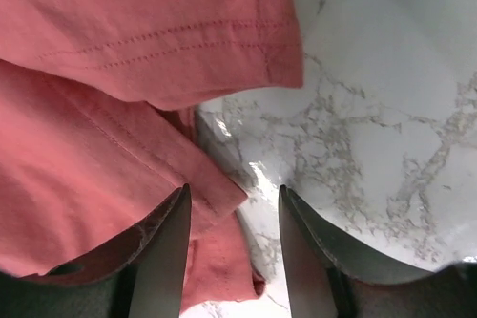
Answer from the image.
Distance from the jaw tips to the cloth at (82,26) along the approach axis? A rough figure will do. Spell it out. two centimetres
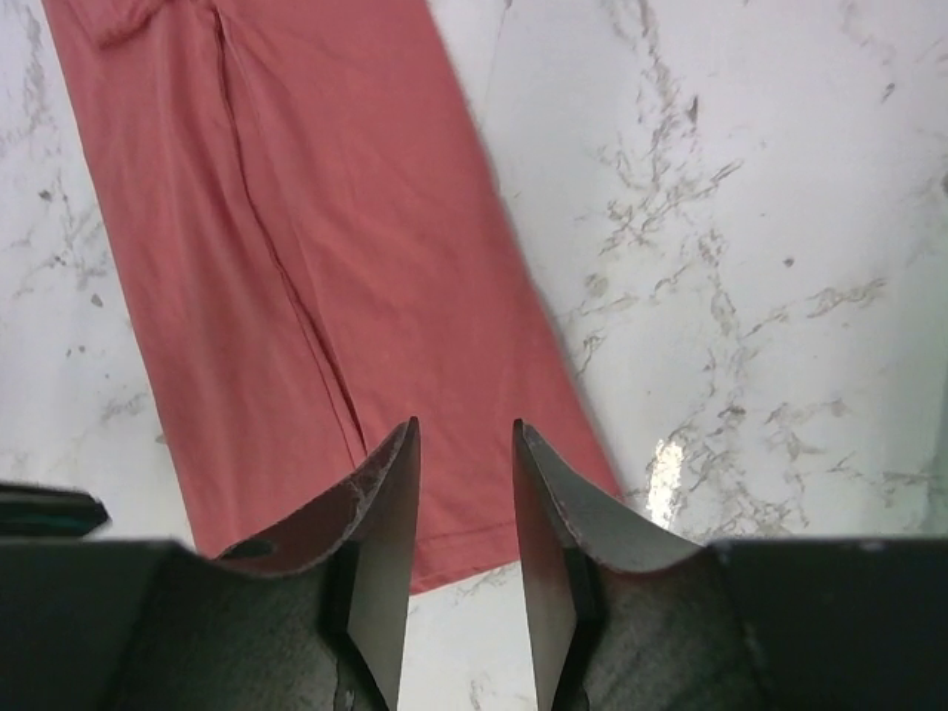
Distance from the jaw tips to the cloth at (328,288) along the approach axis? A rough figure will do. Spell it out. seventeen centimetres
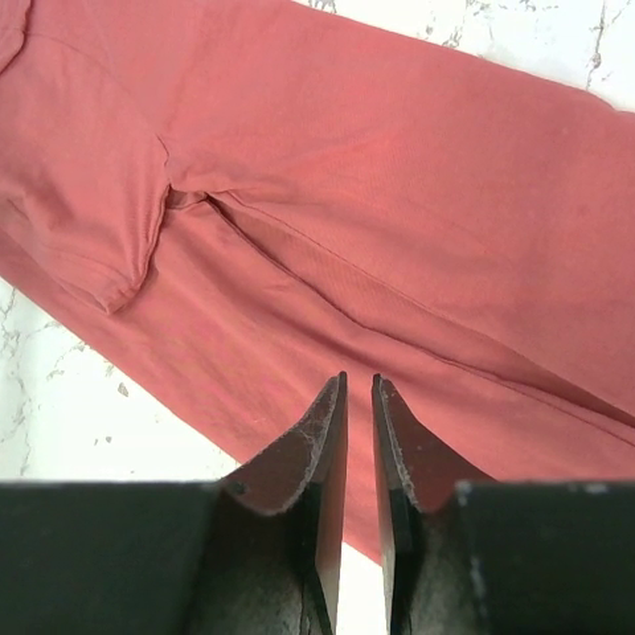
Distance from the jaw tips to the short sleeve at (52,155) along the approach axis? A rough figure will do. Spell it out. twenty-four centimetres
